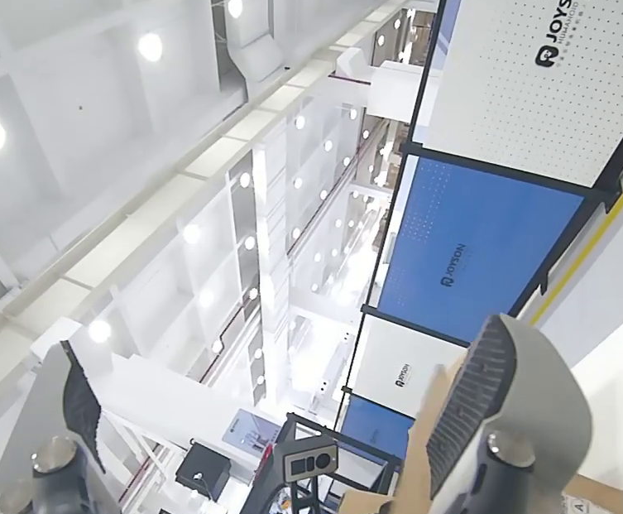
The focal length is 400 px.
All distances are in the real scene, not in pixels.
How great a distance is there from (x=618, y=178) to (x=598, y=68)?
24.32 inches

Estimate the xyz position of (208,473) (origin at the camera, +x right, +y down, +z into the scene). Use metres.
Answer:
(-0.944, 1.980, 3.536)

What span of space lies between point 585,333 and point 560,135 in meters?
1.040

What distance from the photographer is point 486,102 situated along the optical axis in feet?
7.161

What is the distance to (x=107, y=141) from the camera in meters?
4.227

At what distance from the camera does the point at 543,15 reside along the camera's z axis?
1.856 metres

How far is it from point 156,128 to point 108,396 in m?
3.020

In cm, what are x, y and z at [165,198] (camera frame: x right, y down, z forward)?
(-166.2, -68.6, 457.8)

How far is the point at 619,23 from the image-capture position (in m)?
1.777

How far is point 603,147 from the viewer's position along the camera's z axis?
210.5cm

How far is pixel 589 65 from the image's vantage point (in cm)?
191.5

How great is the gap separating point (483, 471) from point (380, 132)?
25.579 feet

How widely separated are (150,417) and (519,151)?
3.870 m

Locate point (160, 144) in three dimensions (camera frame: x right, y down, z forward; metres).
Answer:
(-1.781, -1.347, 4.761)

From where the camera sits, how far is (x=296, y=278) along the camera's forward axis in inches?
274.29

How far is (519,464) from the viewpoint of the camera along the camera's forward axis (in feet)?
0.222

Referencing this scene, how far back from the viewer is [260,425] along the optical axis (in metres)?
3.875
